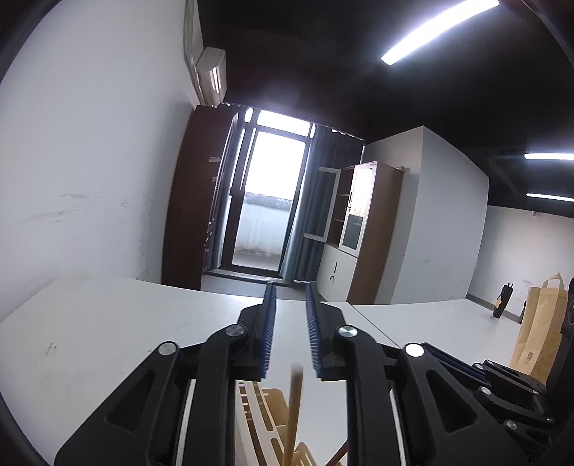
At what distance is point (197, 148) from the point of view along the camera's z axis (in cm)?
184.7

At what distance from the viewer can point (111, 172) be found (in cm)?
80.1

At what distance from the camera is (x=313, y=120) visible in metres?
2.79

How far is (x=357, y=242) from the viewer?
2236 mm

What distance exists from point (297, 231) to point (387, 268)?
4.448 ft

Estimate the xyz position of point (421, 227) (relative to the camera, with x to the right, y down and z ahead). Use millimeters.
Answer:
(1374, -106, 2005)

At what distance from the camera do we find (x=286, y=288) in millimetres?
3000

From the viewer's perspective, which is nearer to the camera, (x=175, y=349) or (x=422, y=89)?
(x=175, y=349)

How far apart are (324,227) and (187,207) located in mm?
1820

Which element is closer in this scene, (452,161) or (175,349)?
(175,349)

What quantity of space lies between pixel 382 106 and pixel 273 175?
1.87m

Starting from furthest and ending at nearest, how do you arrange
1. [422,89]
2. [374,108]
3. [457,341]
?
1. [374,108]
2. [422,89]
3. [457,341]

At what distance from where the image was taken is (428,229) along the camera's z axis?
80.06 inches

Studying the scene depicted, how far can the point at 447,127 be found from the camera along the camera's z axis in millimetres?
2118

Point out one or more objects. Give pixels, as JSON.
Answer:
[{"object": "light wooden stick", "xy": [294, 405]}, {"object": "brown paper bag", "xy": [538, 329]}, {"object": "white table", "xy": [107, 340]}, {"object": "cream utensil holder", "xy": [267, 405]}]

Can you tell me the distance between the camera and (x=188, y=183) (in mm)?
1892

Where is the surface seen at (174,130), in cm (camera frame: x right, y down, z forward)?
(-97.0, -90.0, 151.7)

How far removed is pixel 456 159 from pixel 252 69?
8.856ft
